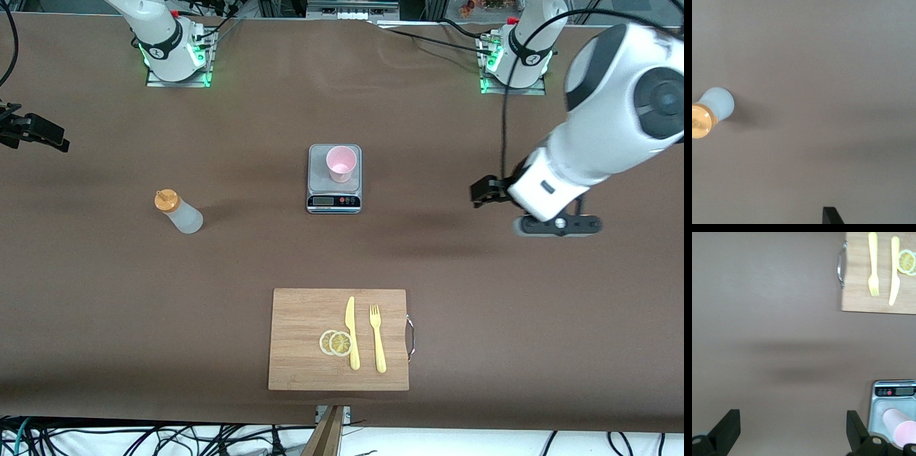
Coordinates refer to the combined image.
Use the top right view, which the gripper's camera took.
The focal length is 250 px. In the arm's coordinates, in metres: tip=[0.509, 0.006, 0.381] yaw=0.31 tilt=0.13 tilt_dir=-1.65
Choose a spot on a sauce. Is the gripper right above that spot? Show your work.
Sauce: pixel (706, 112)
Spot straight below the gripper: (769, 107)
Offset right in the picture ≈ -0.091 m
Offset up in the picture ≈ 0.022 m
Picture right, in the arm's axes = (cos(yaw), sin(yaw)) = (cos(0.31), sin(0.31)) = (0.952, 0.305)
Picture up, in the arm's axes = (-sin(yaw), cos(yaw)) = (-0.305, 0.952)
Move = offset right × picture right + offset up × picture up = -0.091 × (0.952, 0.305) + 0.022 × (-0.305, 0.952) = (-0.093, -0.007) m
Target = tip + move = (0.509, 0.006) + (-0.093, -0.007) = (0.416, -0.001) m
Distance to move = √((-0.093)² + (-0.007)²) = 0.093 m
Lined up (within 0.02 m)? 0.093 ≥ 0.02, so no
